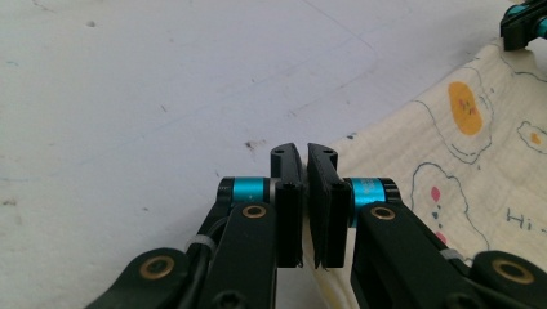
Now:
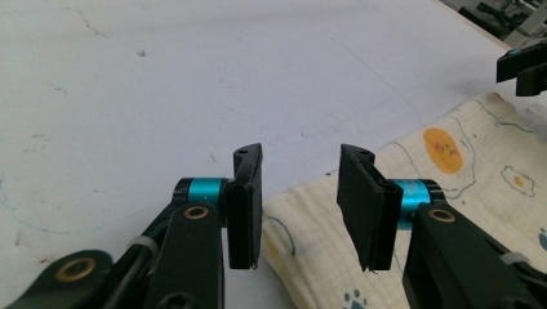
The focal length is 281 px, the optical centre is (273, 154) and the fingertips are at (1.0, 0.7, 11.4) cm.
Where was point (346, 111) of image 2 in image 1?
[299, 56]
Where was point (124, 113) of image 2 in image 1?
[77, 78]
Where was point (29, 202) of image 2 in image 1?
out of view
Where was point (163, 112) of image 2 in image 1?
[115, 74]
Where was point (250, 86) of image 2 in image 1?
[201, 43]
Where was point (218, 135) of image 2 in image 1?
[169, 89]
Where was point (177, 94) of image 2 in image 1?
[128, 57]
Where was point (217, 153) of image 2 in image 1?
[167, 104]
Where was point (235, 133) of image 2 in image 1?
[185, 85]
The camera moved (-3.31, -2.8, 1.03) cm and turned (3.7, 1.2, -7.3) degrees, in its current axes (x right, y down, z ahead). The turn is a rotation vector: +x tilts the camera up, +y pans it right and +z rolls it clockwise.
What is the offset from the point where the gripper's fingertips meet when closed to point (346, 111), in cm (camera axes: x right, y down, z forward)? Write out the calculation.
Same point in image 1: (299, 56)
Lens distortion: small
Without the rotation = (299, 56) rotated by (-3.7, -1.2, 7.3) degrees = (303, 80)
Shift in x = 303 - 346 = -43 px
Pixels from centre = 303 - 273 = 30 px
Depth = (focal length × move right - pixels from centre × move ahead) / shift = (281 × (-3.31) - 30 × 1.03) / (-43) = (-930.11 - 30.9) / (-43) = -961.01 / (-43) = 22.3 cm
Right of the camera = (x - centre x) × depth / focal length = (346 - 273) × 22.3 / 281 = 5.8 cm
Down from the camera = (y - centre y) × depth / focal length = (111 - 154) × 22.3 / 281 = -3.4 cm
Offset = (right, down, depth) - fingertips = (5.8, -3.4, 22.3) - (1.0, 0.7, 11.4) = (4.8, -4.1, 10.9) cm
Between the fingers? no
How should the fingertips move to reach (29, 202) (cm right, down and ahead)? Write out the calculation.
Same point in image 1: out of view, so can't triangulate
Depth by eye ≈ 12.1 cm
Right of the camera ≈ -10.7 cm
Down from the camera ≈ 2.1 cm
Offset = (right, down, depth) - fingertips = (-10.7, 2.1, 12.1) - (1.0, 0.7, 11.4) = (-11.7, 1.4, 0.7) cm
Between the fingers? no
